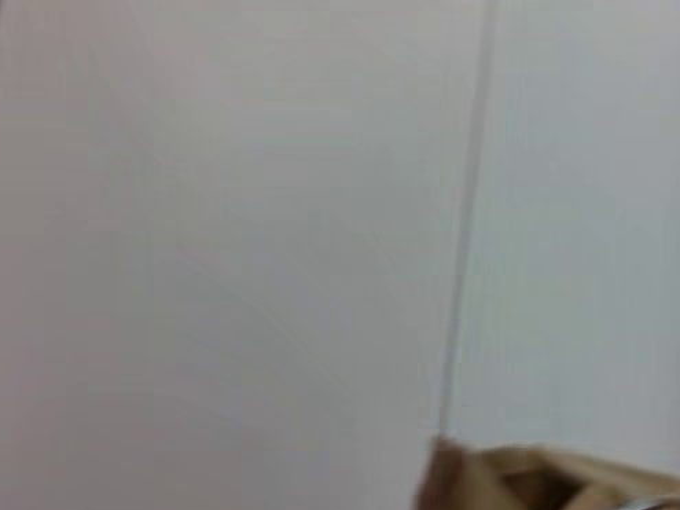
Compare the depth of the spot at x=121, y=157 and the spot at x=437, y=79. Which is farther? the spot at x=437, y=79
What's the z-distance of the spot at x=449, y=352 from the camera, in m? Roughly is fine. ~0.64 m
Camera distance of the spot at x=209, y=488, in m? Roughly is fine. ~0.50 m
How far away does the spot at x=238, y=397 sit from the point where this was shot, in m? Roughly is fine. ~0.51 m
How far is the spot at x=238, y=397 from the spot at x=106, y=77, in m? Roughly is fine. ~0.20 m
